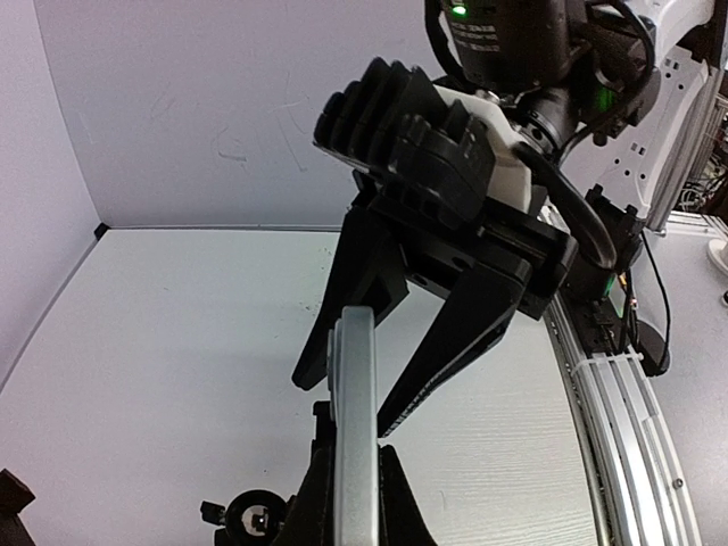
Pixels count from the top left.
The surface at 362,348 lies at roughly 0.089 meters from the camera.
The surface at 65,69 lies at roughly 0.438 meters from the camera.
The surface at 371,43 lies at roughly 0.439 meters from the camera.
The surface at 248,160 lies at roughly 0.552 meters from the camera.
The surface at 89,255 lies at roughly 0.556 meters from the camera.
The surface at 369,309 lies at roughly 0.099 meters from the camera.
